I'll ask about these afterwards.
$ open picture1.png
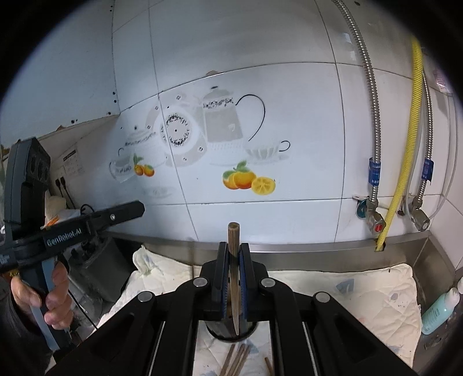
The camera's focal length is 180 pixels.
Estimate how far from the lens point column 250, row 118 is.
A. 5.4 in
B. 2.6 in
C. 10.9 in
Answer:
C.
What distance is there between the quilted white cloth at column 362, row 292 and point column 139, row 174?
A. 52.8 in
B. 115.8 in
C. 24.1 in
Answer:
C.
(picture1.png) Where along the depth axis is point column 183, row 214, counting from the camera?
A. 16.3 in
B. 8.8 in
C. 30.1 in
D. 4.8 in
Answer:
A.
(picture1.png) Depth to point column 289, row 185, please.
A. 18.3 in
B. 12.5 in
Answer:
B.
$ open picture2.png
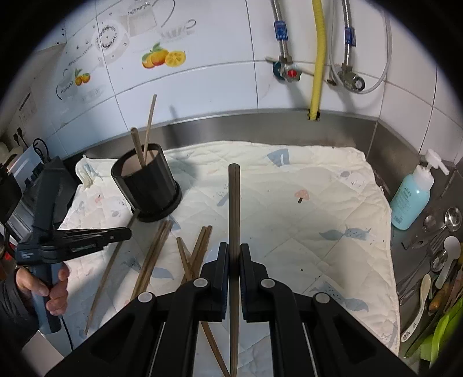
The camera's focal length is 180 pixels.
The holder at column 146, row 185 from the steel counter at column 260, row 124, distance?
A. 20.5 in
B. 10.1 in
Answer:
B.
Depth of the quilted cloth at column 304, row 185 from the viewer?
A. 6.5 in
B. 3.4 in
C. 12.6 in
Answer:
C.
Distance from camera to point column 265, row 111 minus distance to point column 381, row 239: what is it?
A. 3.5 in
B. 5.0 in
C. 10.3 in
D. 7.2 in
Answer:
B.
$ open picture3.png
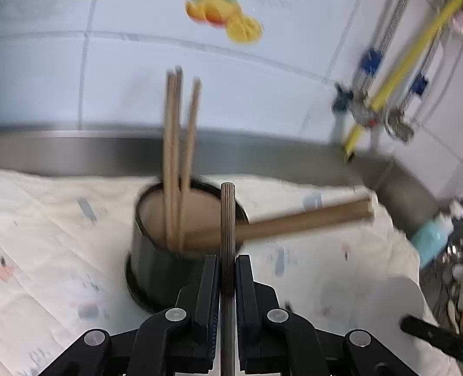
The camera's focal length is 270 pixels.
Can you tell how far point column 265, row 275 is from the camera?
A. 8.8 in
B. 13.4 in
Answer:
B.
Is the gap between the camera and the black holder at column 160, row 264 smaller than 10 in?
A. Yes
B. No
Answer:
A.
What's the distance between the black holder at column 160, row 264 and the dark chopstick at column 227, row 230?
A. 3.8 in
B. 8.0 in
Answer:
A.
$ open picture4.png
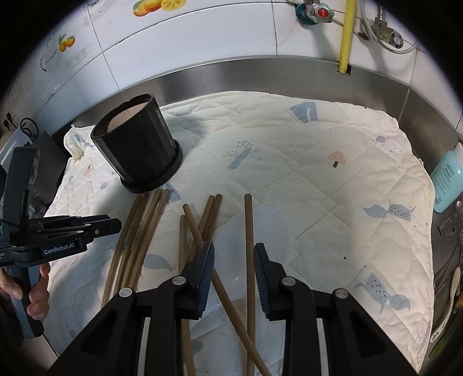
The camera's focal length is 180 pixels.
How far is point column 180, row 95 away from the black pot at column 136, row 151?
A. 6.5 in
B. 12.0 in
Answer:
A.
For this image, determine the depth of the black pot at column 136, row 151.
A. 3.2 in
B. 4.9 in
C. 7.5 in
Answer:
C.
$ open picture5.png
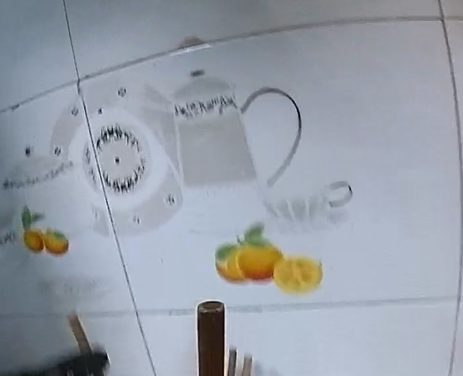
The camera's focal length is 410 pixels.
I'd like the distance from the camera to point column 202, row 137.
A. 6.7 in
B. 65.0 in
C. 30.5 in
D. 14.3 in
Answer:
D.
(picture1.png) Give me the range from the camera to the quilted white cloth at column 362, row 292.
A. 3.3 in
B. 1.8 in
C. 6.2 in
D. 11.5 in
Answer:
D.
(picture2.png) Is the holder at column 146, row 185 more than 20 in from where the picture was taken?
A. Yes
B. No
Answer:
B.
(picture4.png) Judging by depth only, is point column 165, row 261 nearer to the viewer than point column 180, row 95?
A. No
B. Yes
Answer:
B.
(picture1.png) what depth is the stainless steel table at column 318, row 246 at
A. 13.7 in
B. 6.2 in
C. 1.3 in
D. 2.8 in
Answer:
A.
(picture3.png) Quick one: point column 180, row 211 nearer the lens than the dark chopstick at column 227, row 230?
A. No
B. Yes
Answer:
A.
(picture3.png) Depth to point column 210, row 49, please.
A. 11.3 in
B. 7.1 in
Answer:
A.
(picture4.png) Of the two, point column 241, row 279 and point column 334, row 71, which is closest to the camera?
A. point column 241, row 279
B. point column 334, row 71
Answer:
A.
